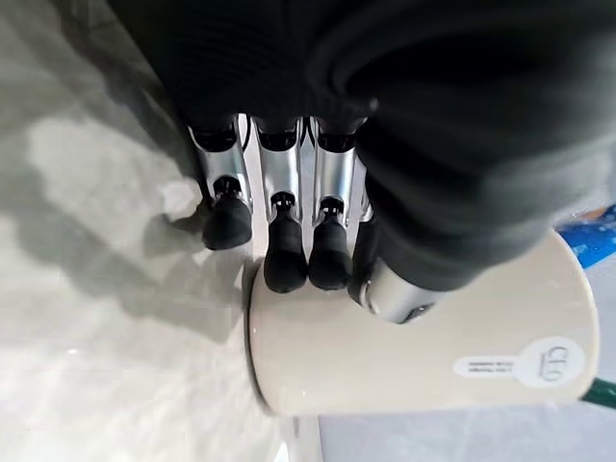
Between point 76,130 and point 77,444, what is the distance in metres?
0.072

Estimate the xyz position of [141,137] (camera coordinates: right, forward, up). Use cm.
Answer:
(-5.3, 9.3, 3.5)

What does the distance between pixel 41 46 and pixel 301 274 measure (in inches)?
4.12

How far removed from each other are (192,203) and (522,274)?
5.65 inches

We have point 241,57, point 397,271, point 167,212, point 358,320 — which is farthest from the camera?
point 358,320

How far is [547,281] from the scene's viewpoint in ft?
0.429

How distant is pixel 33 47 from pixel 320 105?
61mm

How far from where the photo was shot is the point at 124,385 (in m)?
0.082

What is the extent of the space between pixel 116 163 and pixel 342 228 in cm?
9.3

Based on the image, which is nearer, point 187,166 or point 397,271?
point 397,271

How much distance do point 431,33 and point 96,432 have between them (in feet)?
0.345

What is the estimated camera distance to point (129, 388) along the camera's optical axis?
0.084 meters

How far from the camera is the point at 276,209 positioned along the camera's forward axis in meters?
0.148

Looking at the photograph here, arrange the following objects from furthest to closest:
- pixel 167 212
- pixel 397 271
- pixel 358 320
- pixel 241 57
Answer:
pixel 358 320, pixel 167 212, pixel 397 271, pixel 241 57

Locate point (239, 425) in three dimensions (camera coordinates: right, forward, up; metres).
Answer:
(-0.037, 0.149, -0.087)

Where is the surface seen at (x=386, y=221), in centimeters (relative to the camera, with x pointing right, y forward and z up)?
(1.7, 7.2, 0.7)

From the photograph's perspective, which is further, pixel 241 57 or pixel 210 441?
pixel 210 441

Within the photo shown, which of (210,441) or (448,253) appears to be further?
(210,441)

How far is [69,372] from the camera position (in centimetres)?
6.7

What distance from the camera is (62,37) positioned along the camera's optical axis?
2.67 inches

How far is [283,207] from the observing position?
148 millimetres

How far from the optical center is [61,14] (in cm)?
6.7

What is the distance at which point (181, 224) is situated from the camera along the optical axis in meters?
0.113
